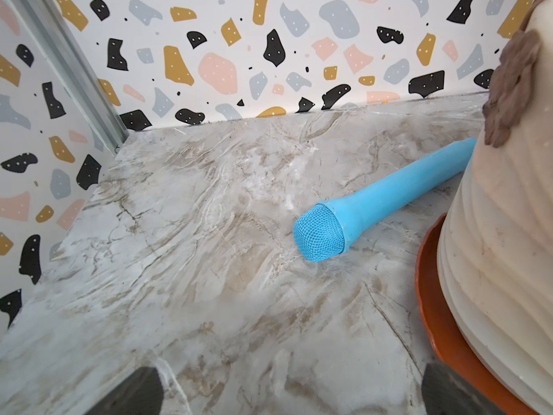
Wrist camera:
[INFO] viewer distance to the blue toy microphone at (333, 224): 22.9 cm
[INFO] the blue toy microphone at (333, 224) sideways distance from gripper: Right by 3.5 cm
